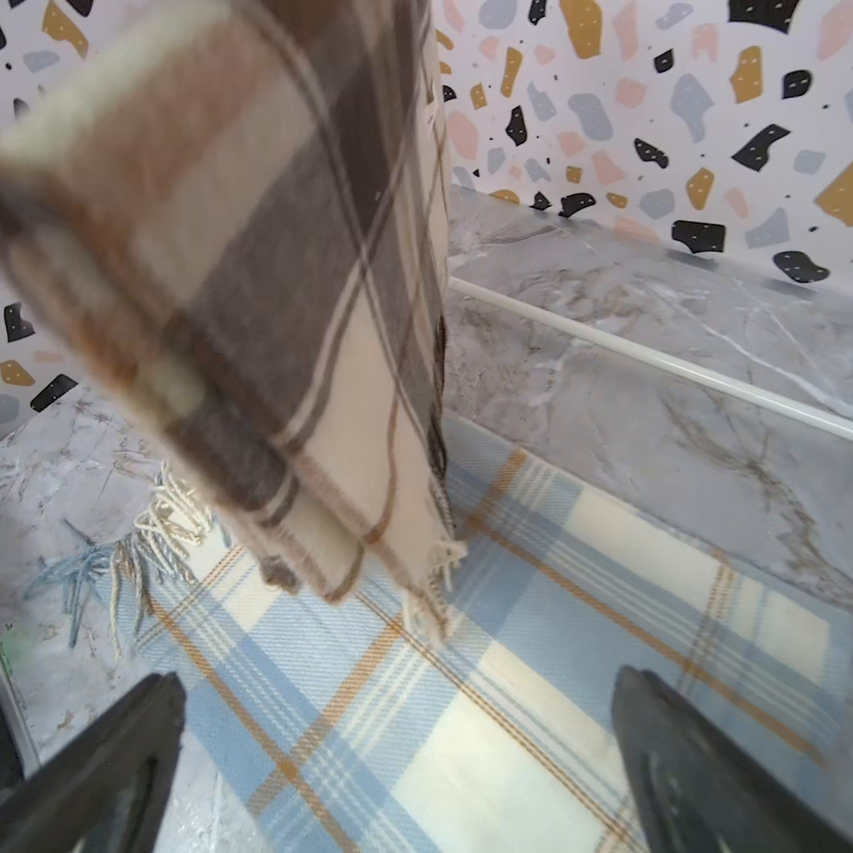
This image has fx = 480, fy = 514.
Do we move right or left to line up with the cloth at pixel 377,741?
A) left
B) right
A)
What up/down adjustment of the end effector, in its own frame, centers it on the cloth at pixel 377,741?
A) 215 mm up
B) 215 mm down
B)
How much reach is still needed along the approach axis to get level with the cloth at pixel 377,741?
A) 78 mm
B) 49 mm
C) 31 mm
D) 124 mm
D)
